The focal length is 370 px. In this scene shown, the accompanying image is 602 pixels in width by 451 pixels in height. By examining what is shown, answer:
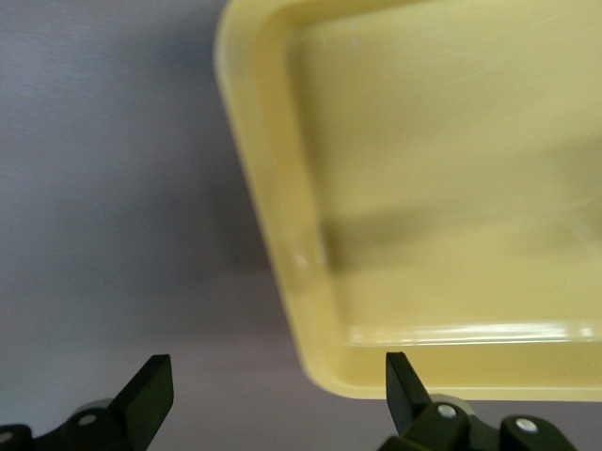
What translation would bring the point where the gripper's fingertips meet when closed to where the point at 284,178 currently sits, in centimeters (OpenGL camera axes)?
(0.1, 8.5, -2.5)

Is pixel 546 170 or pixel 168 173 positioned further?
pixel 168 173

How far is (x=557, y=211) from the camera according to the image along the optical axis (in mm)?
197

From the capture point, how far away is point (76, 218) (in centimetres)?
24.6

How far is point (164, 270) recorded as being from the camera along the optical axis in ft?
0.851

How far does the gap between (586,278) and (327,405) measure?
8.70 inches

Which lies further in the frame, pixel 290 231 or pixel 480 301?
pixel 480 301

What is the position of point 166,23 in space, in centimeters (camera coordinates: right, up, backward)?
(-6.5, 9.8, -17.3)

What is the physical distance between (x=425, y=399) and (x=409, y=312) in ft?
0.467

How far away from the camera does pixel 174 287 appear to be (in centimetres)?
26.8

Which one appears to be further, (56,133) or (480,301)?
(480,301)

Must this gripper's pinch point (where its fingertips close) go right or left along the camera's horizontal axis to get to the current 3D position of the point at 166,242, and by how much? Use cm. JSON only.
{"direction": "left", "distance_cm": 8.2}

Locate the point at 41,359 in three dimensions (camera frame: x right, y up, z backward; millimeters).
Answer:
(-250, -127, -345)

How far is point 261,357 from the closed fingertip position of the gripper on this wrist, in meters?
0.142

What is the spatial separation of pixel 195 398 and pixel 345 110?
11.85 inches

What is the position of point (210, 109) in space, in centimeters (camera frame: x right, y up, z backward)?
(-4.9, 6.2, -19.2)

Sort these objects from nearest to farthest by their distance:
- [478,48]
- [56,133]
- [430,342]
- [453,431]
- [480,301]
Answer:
[453,431]
[478,48]
[56,133]
[480,301]
[430,342]

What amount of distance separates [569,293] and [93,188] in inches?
12.07

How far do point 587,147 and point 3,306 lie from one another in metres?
0.432

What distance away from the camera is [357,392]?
0.853 ft

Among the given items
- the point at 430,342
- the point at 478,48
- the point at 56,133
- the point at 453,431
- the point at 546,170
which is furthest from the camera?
the point at 430,342

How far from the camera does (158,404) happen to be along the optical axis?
134mm

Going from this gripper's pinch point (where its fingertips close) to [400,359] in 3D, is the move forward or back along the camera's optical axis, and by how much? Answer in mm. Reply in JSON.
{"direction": "back", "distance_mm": 26}

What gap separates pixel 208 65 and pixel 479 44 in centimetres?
12.8

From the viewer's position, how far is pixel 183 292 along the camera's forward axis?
10.60 inches

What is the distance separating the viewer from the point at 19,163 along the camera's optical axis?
0.748 feet

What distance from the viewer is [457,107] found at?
0.579 ft
